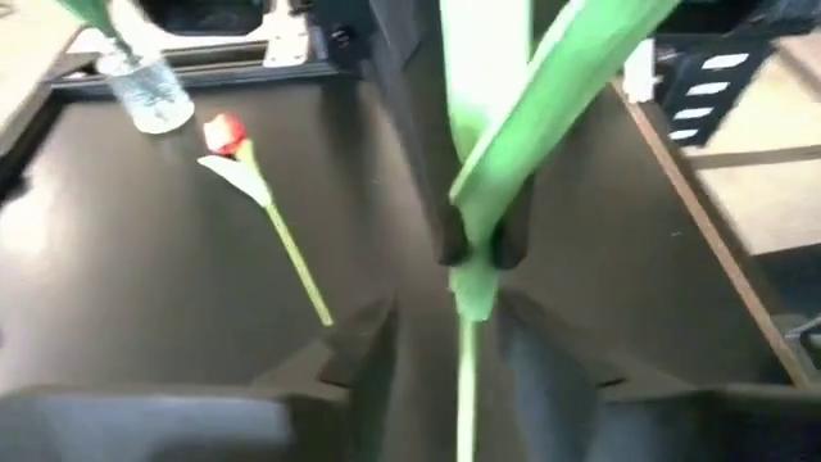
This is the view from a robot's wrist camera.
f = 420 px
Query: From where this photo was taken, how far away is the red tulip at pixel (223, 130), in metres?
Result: The depth is 0.455 metres.
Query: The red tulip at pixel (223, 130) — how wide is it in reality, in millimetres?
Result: Close to 43 millimetres.
